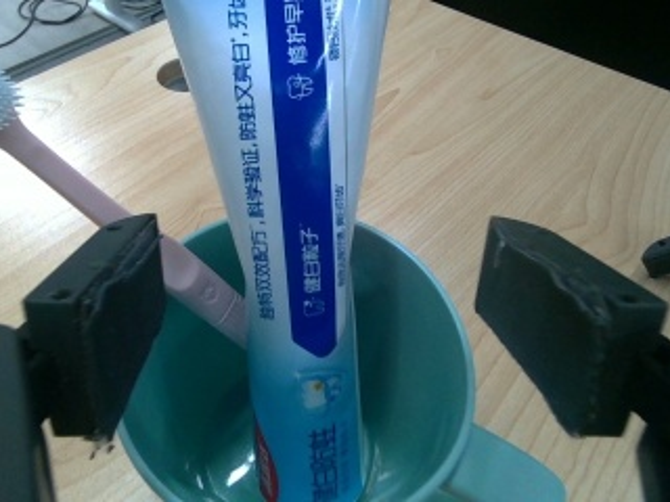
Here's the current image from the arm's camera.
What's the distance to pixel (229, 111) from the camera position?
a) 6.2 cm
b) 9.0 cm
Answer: b) 9.0 cm
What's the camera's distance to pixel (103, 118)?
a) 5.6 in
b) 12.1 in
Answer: b) 12.1 in
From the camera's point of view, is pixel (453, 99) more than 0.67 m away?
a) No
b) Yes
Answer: a) No
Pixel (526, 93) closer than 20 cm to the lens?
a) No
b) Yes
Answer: a) No
